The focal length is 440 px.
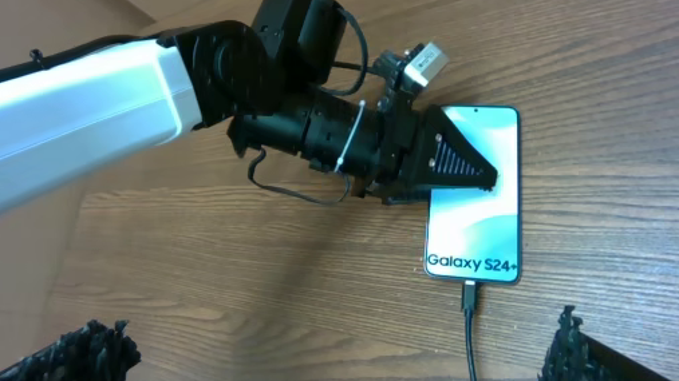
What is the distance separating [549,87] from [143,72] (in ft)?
1.083

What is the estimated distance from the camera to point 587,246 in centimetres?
33.0

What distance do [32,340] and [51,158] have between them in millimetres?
740

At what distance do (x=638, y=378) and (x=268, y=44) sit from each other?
1.004 feet

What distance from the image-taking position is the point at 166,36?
0.253 metres

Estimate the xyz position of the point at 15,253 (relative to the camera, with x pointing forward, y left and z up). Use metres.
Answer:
(0.748, 0.563, -0.109)

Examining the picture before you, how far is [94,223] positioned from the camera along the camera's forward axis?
77.5cm

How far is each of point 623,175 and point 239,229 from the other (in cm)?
41.6

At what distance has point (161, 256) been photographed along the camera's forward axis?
62.9 centimetres

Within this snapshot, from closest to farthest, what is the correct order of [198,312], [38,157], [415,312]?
1. [38,157]
2. [415,312]
3. [198,312]

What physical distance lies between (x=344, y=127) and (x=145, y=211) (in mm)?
481

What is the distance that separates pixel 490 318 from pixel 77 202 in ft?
2.592

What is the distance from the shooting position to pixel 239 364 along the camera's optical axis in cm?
48.6

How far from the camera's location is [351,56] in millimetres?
538

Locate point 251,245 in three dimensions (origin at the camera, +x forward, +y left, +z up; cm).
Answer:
(53.2, 10.8, -6.7)

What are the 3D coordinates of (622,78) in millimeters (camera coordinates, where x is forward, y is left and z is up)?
(354, -232, 92)

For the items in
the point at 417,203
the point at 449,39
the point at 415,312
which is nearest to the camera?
the point at 415,312

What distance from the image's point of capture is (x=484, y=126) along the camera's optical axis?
0.399 metres

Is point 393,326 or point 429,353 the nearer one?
point 429,353

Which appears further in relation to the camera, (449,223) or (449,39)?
(449,39)

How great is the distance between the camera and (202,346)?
0.526m

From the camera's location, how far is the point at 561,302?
327mm

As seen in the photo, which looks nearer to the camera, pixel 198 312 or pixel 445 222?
pixel 445 222
